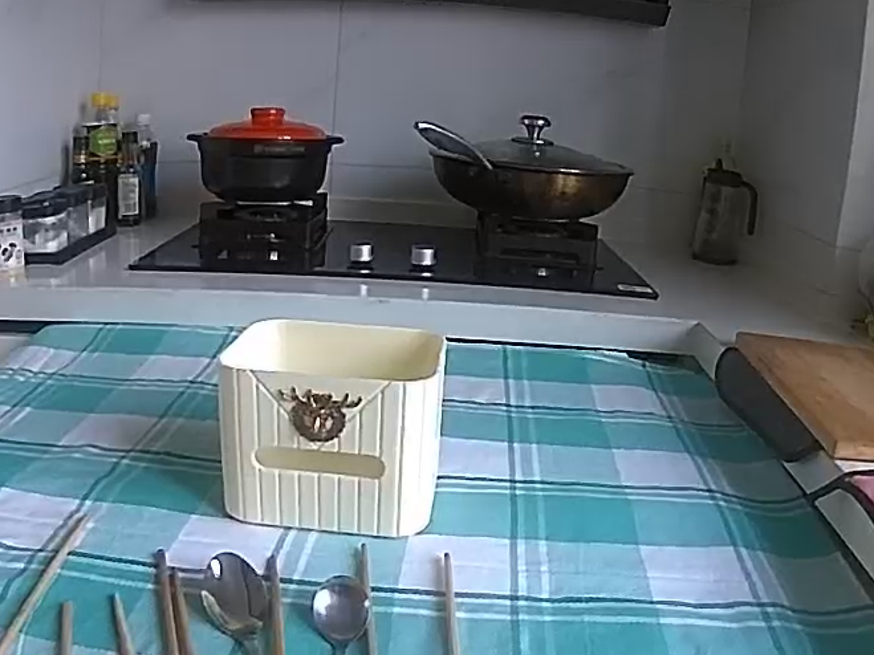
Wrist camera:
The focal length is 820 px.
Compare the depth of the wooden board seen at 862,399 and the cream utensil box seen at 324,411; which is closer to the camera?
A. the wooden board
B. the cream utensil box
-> B
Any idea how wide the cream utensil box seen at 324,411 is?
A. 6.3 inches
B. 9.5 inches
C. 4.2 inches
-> A
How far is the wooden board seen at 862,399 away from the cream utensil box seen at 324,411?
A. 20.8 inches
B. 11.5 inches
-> A
